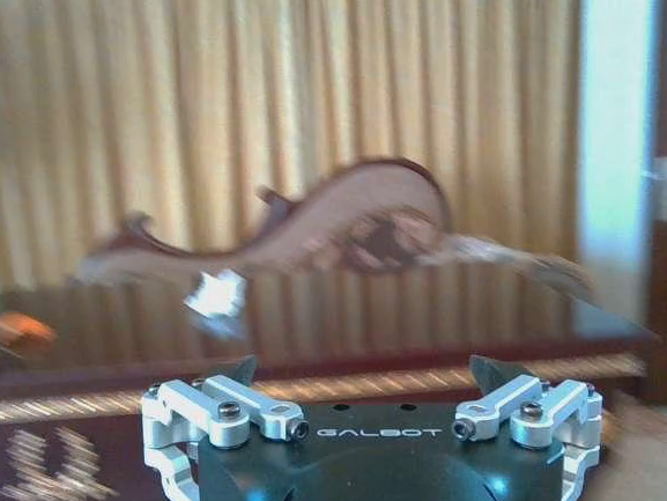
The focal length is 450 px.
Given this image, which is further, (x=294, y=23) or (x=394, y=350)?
(x=294, y=23)

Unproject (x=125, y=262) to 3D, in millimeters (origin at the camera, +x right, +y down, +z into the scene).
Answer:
(-886, 50, 1934)

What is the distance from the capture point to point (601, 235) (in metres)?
2.07

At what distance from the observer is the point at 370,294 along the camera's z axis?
636 mm

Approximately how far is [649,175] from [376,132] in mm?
1338

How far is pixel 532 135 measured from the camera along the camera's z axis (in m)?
2.61

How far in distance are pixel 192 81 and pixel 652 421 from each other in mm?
2635

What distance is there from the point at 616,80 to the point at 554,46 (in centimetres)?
75.2

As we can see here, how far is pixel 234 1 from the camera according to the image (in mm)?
2390

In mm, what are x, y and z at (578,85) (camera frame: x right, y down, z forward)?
(1378, -931, 2519)

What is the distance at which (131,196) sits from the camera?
249.2cm

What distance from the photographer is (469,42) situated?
2.50 meters

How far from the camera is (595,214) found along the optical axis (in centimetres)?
210.8

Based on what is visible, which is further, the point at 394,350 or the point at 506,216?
the point at 506,216

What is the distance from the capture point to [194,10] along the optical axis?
2388 millimetres

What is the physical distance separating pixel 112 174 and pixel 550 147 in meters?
2.47

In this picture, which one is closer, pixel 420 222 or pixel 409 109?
pixel 420 222

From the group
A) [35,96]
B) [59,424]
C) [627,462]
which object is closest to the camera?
[59,424]

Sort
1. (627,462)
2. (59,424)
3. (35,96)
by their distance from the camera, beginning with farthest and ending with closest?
(35,96) > (627,462) > (59,424)

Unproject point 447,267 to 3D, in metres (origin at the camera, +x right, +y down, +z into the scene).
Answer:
(0.197, 0.030, 0.777)

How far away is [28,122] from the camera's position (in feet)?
7.87

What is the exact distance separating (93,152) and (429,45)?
6.285 feet

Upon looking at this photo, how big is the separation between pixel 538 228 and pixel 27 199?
288.6 cm
